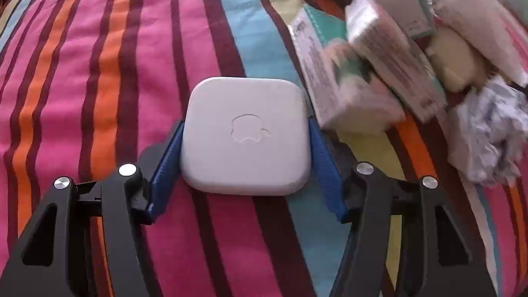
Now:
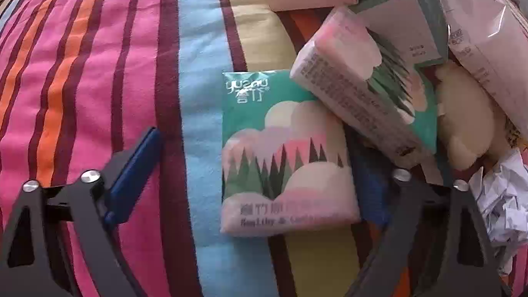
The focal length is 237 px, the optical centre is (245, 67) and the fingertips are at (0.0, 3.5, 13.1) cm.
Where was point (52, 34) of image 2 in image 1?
[89, 15]
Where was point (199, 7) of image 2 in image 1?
out of view
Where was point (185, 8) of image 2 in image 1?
out of view
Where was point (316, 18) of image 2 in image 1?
out of view
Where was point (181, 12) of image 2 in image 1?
out of view
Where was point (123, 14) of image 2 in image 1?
out of view
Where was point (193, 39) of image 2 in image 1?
[237, 13]
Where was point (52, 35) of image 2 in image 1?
[89, 15]
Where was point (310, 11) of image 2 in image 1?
out of view
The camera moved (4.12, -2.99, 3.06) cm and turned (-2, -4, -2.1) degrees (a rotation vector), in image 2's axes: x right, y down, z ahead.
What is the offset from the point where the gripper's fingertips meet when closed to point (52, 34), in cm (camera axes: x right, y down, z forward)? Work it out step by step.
Match in image 1: (89, 15)
Lens distortion: too large to triangulate
Depth by eye ≈ 15.1 cm
Right of the camera ≈ -16.4 cm
Down from the camera ≈ -2.9 cm
Offset = (right, down, depth) - fingertips = (-16.4, -2.9, 15.1) - (0.0, 3.5, 13.1) = (-16.4, -6.4, 2.0) cm
If I closed now, would that point be between the fingertips? no
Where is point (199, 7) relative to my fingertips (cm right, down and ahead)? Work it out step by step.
Match in image 1: out of view, so can't triangulate
Depth by eye ≈ 16.2 cm
Right of the camera ≈ -3.3 cm
Down from the camera ≈ -4.3 cm
Offset = (right, down, depth) - fingertips = (-3.3, -4.3, 16.2) - (0.0, 3.5, 13.1) = (-3.3, -7.8, 3.1) cm
If I closed now, would that point be between the fingertips? no
